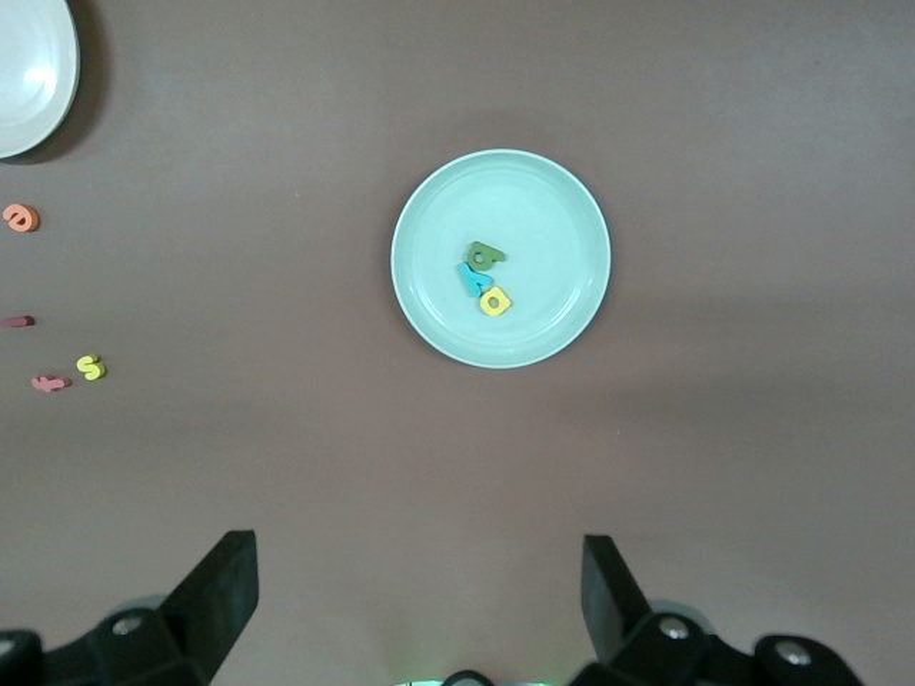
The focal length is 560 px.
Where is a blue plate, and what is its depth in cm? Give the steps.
Position in the image: (512, 200)
Edges: (501, 150), (501, 368)
Apparent span = 368 − 150 = 218 px
Physical span ≈ 19.9 cm
Distance = focal length × physical span / apparent span = 560 × 19.9 / 218 = 51.1 cm
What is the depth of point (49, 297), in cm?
55.0
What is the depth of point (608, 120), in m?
0.490
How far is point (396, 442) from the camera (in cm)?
58.1
